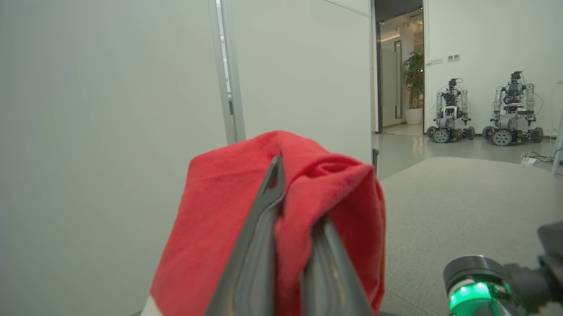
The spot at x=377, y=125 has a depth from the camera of 442 centimetres.
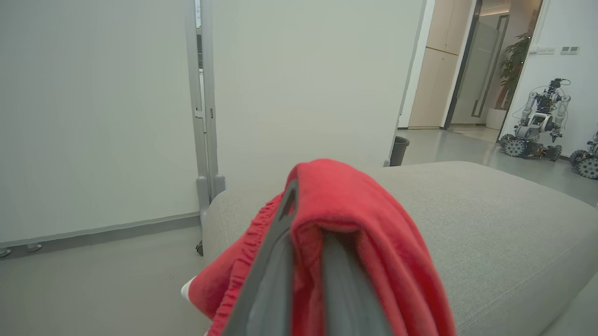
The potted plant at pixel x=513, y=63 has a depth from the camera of 369 centimetres.
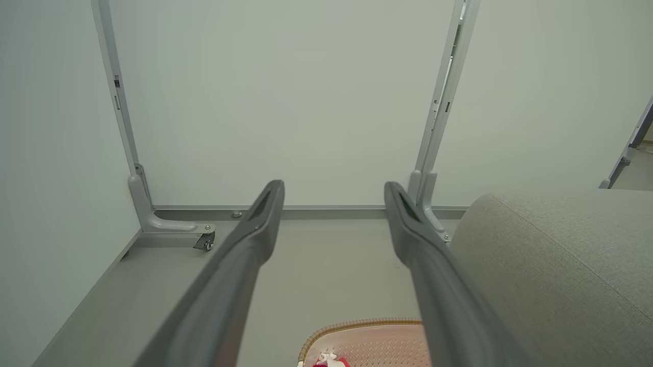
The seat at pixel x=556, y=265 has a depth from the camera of 42 centimetres.
